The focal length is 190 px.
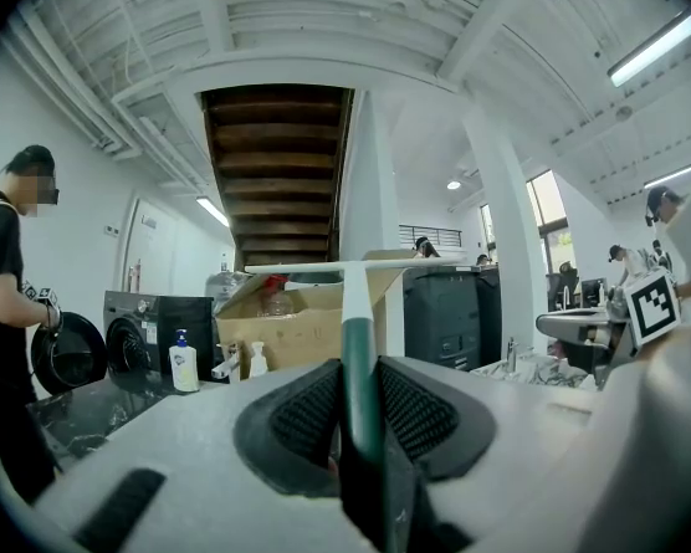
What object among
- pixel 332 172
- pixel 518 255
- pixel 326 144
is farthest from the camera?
pixel 332 172

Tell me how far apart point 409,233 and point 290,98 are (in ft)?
19.501

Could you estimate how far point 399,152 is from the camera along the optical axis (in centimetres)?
438.3

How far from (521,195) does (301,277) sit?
1.710 m

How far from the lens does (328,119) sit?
1.343 meters

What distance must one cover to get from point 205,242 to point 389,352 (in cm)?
381.1

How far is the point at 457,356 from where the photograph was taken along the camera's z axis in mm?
997

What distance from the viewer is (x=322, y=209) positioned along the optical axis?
6.654 feet

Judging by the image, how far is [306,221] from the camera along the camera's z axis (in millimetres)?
2209

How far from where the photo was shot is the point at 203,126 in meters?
1.158

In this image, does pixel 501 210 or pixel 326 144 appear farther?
pixel 326 144

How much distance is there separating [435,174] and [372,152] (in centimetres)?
543.0

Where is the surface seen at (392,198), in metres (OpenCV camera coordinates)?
(0.252, -0.426, 0.953)

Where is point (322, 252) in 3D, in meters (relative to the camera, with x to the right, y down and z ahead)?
(-0.313, -0.321, 2.529)

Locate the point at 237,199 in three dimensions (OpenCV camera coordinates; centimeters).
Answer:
(-120.0, -84.7, 184.1)

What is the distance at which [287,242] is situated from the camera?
2359mm

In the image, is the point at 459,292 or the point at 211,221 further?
the point at 211,221

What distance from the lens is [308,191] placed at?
1793 mm

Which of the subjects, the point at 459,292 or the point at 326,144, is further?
the point at 326,144

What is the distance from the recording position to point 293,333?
0.579 meters

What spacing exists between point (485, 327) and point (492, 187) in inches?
40.37

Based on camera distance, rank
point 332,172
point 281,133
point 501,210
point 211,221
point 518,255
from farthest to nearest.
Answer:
point 211,221
point 332,172
point 281,133
point 501,210
point 518,255

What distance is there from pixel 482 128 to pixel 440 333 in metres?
1.532
